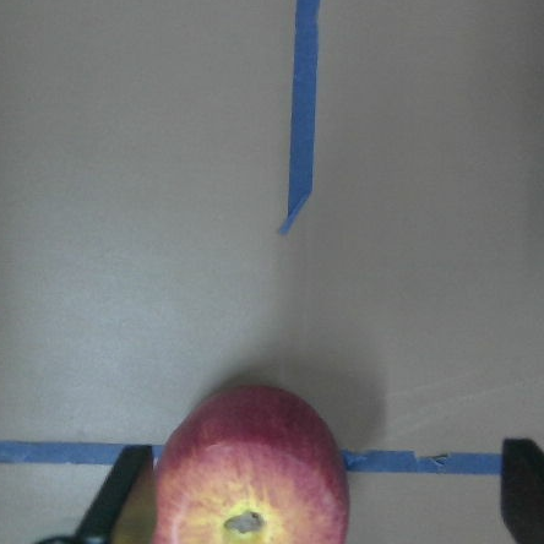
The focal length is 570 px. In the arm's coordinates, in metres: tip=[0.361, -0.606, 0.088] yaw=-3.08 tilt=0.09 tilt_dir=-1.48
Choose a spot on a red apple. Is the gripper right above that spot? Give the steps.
Red apple: pixel (253, 472)
Going straight down, the gripper lands at: (310, 378)
Error right in the picture ≈ -0.022 m
Error up in the picture ≈ -0.019 m
Picture right, in the arm's axes = (cos(yaw), sin(yaw)) = (cos(-3.08), sin(-3.08)) = (-0.998, -0.062)
Picture up, in the arm's axes = (-sin(yaw), cos(yaw)) = (0.062, -0.998)
Move = error right × picture right + error up × picture up = -0.022 × (-0.998, -0.062) + (-0.019) × (0.062, -0.998) = (0.021, 0.020) m
Goal = tip + move = (0.361, -0.606) + (0.021, 0.020) = (0.382, -0.586) m
Distance to move = √(0.021² + 0.020²) = 0.029 m
Lined up (within 0.02 m)? 0.029 ≥ 0.02, so no
